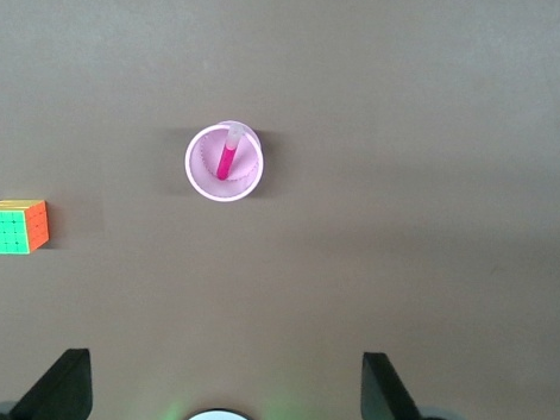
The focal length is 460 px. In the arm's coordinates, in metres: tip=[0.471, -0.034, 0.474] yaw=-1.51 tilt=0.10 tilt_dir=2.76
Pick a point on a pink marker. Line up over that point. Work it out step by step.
Pink marker: pixel (227, 161)
Going straight down, the gripper lands at: (263, 188)
Offset right in the picture: about -0.045 m
Offset up in the picture: about 0.042 m
Picture right, in the arm's axes = (cos(yaw), sin(yaw)) = (cos(-1.51), sin(-1.51)) = (0.061, -0.998)
Picture up, in the arm's axes = (-sin(yaw), cos(yaw)) = (0.998, 0.061)
Move = offset right * picture right + offset up * picture up = -0.045 * (0.061, -0.998) + 0.042 * (0.998, 0.061) = (0.039, 0.047) m
Goal = tip + move = (0.471, -0.034) + (0.039, 0.047) = (0.510, 0.013) m
Distance to move = sqrt(0.039^2 + 0.047^2) = 0.061 m
Lined up before the move (within 0.02 m)? 0.061 >= 0.02, so no
